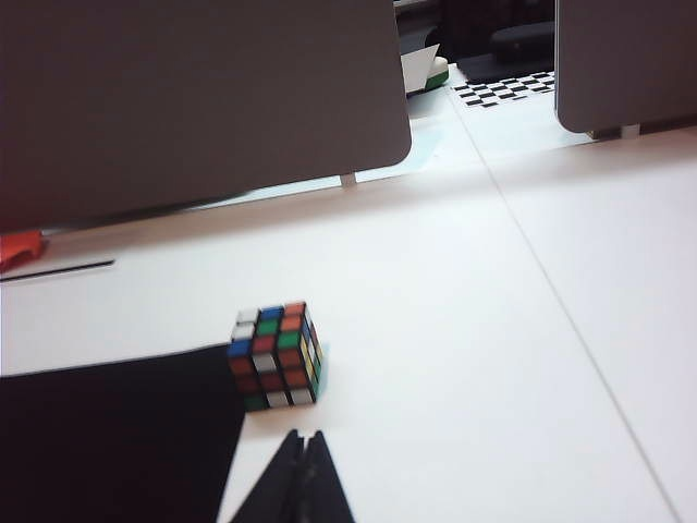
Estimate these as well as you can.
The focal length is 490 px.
I want the one farther from the camera, the point at (x=216, y=184) or the cube located at (x=274, y=355). Answer in a sentence. -> The point at (x=216, y=184) is farther.
So which is further, the point at (x=542, y=191) or the point at (x=394, y=178)? Answer in a sentence. -> The farther one is the point at (x=394, y=178).
If I'm looking through this camera, how far away is the point at (x=420, y=218) (cm)? Tell me briefly. -> About 61.2 centimetres from the camera.
Please report the distance between the lens and the point at (x=509, y=381). (in cm) Answer in a sentence. -> The camera is 36.6 centimetres from the point at (x=509, y=381).
How far from the camera would you say the point at (x=367, y=393) is (cm)? Tell me briefly. -> Looks like 38.2 centimetres.
Kindly provide the distance between the point at (x=367, y=393) and the cube located at (x=274, y=355). (in cm) Tell me briefly. -> About 7.9 centimetres.
Compute the depth of the point at (x=558, y=400) in camera coordinates. (in cm) Answer in a sentence. -> The depth is 34.4 centimetres.
